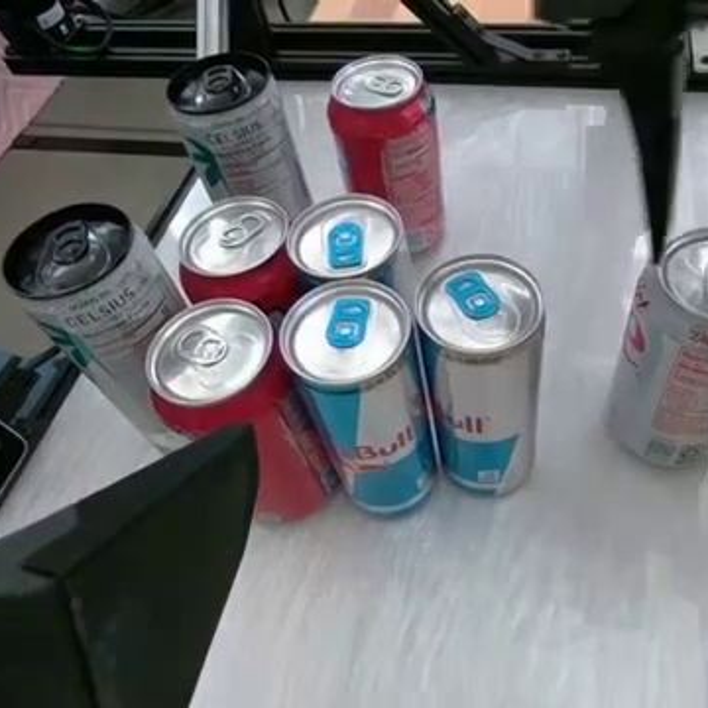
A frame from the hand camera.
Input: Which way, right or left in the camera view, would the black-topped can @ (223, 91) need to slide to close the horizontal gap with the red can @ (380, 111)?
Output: right
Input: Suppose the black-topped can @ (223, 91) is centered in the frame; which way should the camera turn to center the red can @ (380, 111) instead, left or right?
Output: right
